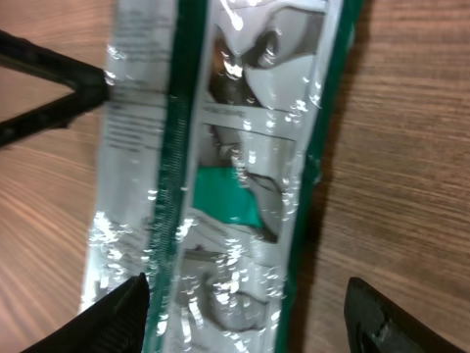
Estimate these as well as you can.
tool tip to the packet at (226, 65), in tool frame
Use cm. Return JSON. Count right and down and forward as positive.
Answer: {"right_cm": -0.8, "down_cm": -5.9, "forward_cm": 6.2}
